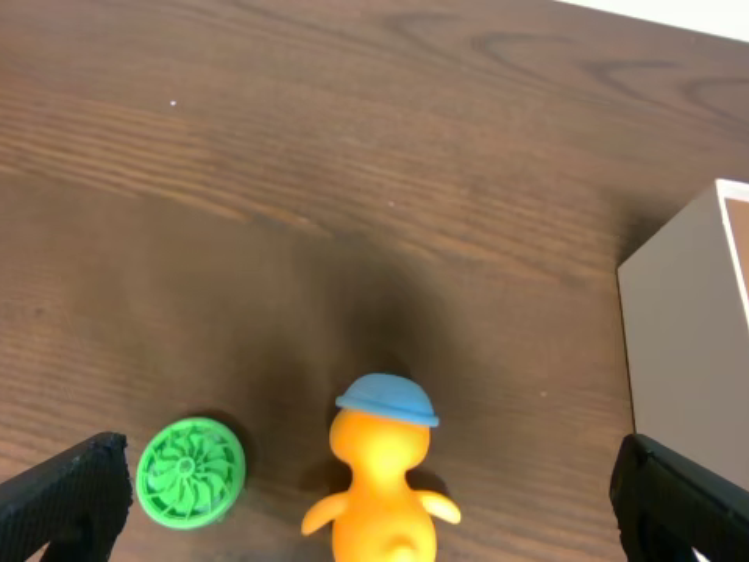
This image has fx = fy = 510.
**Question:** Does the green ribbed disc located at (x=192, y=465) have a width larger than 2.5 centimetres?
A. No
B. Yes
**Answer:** B

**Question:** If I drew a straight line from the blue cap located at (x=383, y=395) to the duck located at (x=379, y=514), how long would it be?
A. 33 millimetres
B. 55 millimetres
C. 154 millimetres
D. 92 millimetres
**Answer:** B

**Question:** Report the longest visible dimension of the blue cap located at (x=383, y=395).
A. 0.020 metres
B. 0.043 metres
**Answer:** B

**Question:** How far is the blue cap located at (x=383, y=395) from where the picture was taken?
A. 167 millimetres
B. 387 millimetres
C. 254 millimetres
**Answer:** C

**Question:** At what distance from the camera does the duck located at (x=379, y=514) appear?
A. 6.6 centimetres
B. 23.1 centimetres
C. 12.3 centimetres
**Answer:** B

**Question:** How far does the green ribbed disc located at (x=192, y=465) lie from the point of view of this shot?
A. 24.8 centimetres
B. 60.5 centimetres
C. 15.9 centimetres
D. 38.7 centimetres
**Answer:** A

